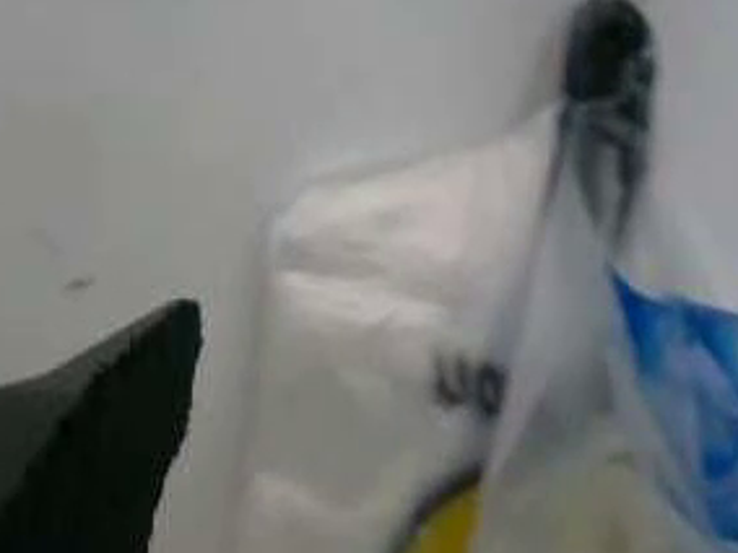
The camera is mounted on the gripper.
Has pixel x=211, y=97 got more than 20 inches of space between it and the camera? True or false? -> False.
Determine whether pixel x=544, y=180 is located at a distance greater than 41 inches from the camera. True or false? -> False.
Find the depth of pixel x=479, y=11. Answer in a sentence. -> It's roughly 17.4 inches from the lens.
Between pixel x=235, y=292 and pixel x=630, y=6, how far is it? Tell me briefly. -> Best guess: 9.2 inches.
